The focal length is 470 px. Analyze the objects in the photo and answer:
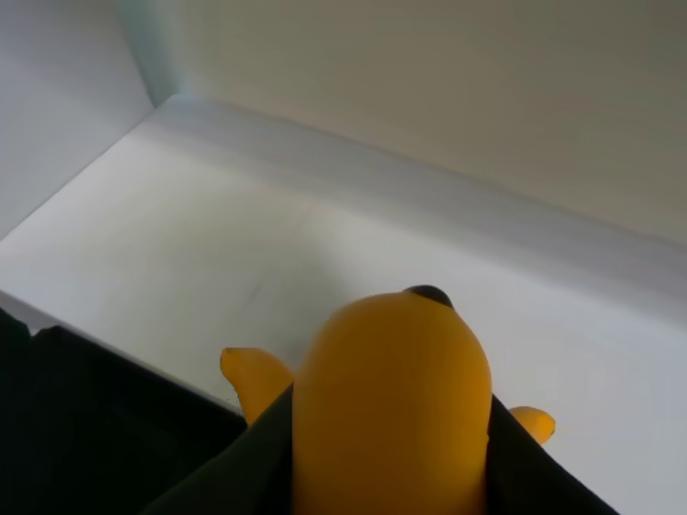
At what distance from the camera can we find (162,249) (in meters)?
0.285

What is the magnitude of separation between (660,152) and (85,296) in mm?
323

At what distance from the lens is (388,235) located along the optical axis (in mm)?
285

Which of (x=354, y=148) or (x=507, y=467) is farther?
(x=354, y=148)

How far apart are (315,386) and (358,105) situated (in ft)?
0.858

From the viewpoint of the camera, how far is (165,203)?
1.007 ft

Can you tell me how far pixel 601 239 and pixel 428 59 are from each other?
0.151m

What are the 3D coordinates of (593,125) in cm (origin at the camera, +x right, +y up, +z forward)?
(13.5, 7.1, 24.3)

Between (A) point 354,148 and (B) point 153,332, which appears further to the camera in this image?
(A) point 354,148

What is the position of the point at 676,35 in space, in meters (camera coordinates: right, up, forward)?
(0.146, 0.098, 0.195)

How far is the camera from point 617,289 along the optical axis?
0.841 feet

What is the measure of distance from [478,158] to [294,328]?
0.159 metres

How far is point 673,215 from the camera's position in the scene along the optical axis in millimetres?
259

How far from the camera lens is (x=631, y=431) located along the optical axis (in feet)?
0.691

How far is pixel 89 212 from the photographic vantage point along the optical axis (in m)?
0.305

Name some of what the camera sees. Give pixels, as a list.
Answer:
- orange-yellow toy (392, 394)

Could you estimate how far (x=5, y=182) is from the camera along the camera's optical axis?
0.932 ft

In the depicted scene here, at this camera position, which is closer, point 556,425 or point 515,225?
point 556,425
